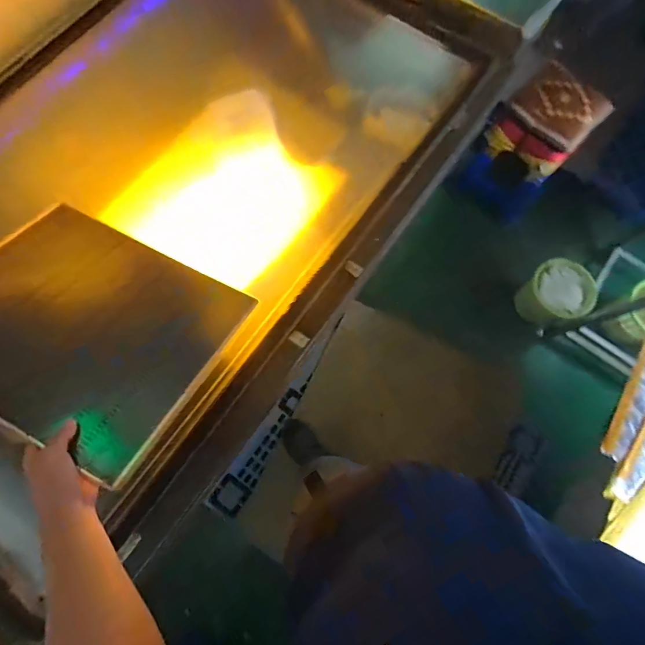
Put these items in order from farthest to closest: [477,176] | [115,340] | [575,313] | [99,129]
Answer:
1. [477,176]
2. [575,313]
3. [99,129]
4. [115,340]

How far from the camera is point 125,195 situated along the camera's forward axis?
0.977m

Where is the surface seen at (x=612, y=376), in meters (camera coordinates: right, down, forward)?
(1.195, 0.220, 1.462)

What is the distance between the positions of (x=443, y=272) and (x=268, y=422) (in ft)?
3.407

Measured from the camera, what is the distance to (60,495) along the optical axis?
1.387 ft

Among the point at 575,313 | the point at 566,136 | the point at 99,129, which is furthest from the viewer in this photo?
the point at 575,313

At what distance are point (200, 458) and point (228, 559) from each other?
0.363 m

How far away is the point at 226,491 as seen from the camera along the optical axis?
1361 mm

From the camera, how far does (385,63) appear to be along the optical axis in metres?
1.040

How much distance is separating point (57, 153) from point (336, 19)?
2.781ft

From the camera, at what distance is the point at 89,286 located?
0.588 metres

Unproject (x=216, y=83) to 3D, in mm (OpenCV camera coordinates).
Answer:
(-302, -679, 1010)

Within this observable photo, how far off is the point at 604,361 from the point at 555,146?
925mm

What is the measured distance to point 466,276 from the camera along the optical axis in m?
1.646

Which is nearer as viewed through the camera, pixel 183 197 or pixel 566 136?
pixel 183 197

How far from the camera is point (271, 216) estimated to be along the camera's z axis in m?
1.090

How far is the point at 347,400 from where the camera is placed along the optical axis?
1503 mm

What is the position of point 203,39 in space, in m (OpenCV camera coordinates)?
(-0.330, -0.787, 0.986)

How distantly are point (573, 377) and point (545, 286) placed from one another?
1.420 feet

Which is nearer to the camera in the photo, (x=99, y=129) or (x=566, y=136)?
(x=99, y=129)

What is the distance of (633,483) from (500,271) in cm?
98.1

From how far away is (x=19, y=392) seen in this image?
0.496 meters
